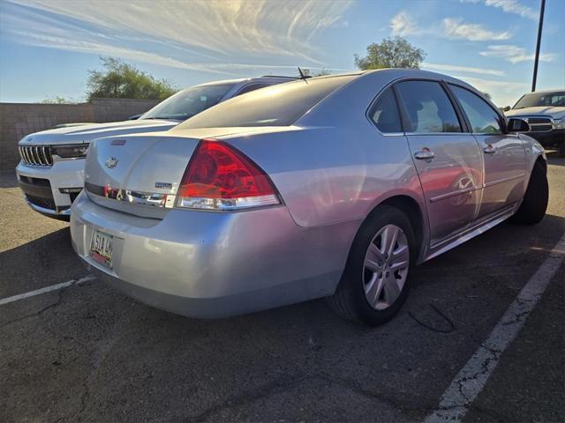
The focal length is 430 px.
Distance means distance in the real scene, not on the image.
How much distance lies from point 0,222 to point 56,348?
13.3 ft

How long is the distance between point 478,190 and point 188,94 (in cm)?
392

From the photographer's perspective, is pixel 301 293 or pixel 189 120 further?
pixel 189 120

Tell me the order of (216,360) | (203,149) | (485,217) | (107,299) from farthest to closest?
(485,217) > (107,299) > (216,360) > (203,149)

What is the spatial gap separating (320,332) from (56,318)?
1822 millimetres

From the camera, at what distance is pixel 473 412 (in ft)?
6.46

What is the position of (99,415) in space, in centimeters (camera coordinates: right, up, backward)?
(-86, -96, -202)

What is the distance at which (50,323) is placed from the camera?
291 centimetres

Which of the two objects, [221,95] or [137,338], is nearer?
[137,338]

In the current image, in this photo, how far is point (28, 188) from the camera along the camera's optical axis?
177 inches

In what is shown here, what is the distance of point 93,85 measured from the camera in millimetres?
25141

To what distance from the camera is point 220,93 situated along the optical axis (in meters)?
5.32

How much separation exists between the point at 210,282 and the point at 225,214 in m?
0.32

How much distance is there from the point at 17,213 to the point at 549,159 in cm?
1295

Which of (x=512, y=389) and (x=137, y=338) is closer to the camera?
(x=512, y=389)

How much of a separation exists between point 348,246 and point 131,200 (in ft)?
3.94

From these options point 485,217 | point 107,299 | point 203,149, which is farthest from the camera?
point 485,217

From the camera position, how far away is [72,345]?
8.61ft

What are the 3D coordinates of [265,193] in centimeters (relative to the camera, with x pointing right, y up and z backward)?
(-8, 9, -203)

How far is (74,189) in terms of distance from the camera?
4117 millimetres

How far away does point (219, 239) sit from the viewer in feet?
6.32

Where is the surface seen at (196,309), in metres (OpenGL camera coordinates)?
(-0.41, -0.47, -2.05)

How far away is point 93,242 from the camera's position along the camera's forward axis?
2496 millimetres
